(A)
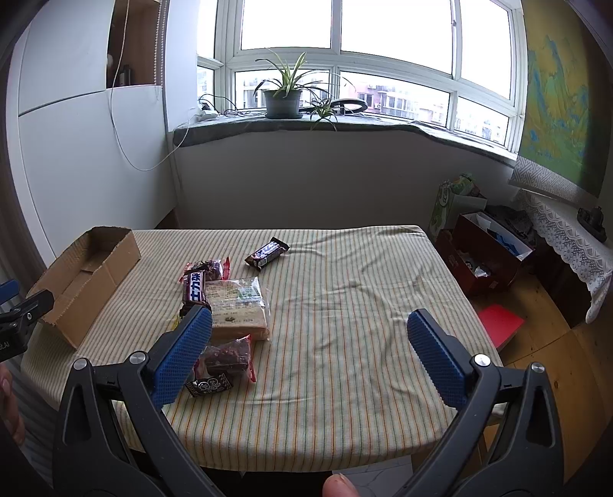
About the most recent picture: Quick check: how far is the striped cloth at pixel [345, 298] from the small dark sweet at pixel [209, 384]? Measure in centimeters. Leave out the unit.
22.1
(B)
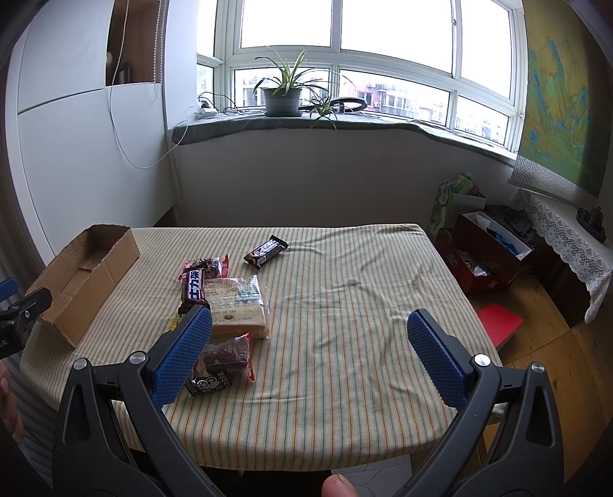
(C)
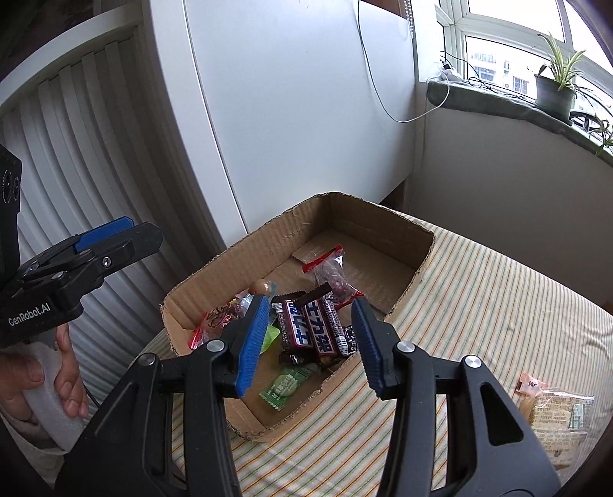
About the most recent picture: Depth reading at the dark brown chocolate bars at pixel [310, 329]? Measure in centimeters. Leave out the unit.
20.2
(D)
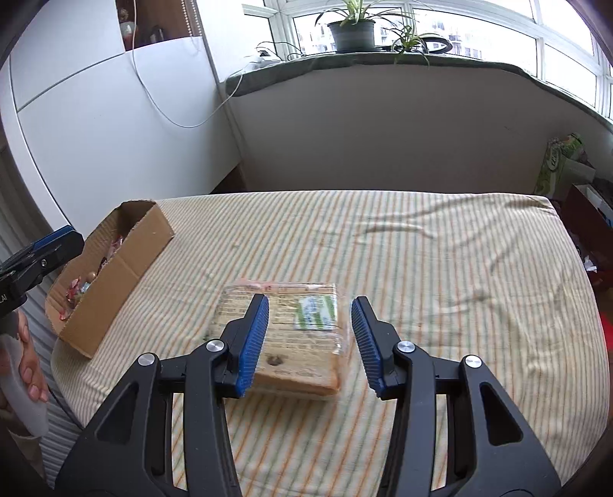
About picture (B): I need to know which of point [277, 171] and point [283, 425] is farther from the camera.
point [277, 171]
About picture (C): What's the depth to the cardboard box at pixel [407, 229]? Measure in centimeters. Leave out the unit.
25.0
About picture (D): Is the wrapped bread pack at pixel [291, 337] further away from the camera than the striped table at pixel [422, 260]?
No.
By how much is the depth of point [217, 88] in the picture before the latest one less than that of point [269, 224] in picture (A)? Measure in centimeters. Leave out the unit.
73.3
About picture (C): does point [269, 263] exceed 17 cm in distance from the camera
Yes.
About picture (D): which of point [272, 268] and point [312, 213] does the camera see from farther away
point [312, 213]
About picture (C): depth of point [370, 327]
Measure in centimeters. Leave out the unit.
8.8
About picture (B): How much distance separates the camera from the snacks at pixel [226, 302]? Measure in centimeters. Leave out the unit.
27.3
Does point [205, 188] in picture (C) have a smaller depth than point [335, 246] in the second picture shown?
Yes.
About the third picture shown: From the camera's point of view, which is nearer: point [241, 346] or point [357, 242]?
point [241, 346]
